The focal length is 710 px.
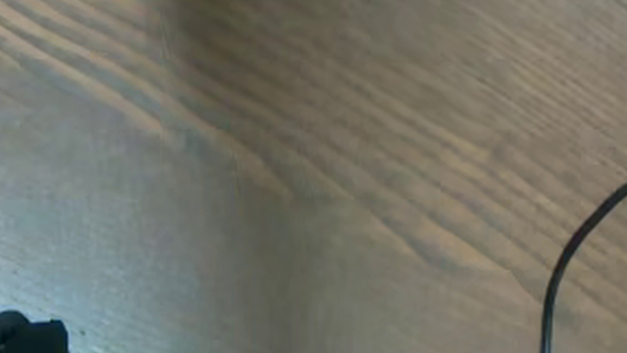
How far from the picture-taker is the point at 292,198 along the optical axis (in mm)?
359

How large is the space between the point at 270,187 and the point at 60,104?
104 mm

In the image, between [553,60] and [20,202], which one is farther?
[553,60]

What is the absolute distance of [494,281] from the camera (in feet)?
1.266

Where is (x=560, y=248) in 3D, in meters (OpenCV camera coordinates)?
(0.140, 0.041, 0.397)

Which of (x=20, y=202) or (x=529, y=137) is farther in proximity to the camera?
(x=529, y=137)

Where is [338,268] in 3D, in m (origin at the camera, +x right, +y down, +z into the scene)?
(0.014, 0.045, 0.364)

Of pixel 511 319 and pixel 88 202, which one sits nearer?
pixel 88 202

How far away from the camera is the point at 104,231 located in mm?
336

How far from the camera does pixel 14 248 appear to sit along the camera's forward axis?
0.326 meters

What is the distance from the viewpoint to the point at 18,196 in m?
0.327

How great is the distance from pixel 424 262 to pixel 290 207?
0.077 metres

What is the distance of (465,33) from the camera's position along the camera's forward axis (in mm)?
386

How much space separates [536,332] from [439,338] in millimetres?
58

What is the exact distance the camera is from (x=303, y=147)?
0.360m

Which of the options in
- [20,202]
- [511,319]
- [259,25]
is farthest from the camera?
[511,319]

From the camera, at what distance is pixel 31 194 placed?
1.076ft

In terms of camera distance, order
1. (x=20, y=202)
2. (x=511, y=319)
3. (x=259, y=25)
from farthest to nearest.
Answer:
(x=511, y=319), (x=259, y=25), (x=20, y=202)

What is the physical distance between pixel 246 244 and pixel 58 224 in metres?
0.085

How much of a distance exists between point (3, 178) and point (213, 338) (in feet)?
0.389

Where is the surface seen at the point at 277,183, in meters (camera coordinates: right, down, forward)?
(-0.017, 0.003, 0.357)

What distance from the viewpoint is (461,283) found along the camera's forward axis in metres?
0.381

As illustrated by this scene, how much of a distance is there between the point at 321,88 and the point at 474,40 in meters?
0.094
